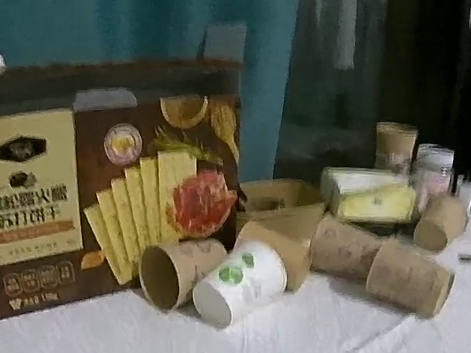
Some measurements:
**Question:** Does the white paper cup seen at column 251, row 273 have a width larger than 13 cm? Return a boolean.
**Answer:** false

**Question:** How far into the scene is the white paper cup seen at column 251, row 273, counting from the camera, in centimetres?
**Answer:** 46.9 cm

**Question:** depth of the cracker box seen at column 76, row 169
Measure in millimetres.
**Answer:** 421 mm

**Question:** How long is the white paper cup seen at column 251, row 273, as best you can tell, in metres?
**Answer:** 0.104 m

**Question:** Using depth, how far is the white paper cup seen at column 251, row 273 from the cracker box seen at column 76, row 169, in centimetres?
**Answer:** 21.0 cm

